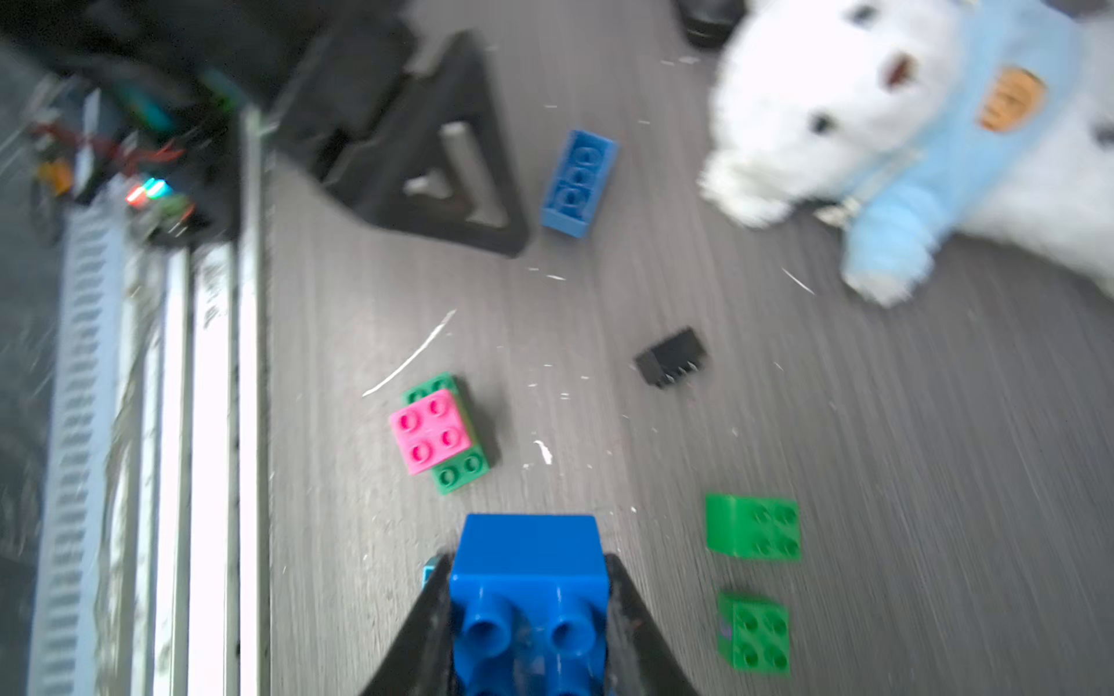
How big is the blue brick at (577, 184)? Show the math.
Actual size ≈ 7.1 cm
Opposite edges: (560, 231), (596, 135)
Size in the image = √((596 − 560)² + (231 − 135)²) = 103 px
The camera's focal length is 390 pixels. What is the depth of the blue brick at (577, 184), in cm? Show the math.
Depth = focal length × actual size / size in the image = 390 × 7.1 / 103 = 26.9 cm
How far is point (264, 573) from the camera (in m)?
0.241
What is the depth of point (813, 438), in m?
0.258
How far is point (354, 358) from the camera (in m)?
0.268
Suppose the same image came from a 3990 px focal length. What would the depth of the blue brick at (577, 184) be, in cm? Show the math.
Depth = focal length × actual size / size in the image = 3990 × 7.1 / 103 = 275.0 cm
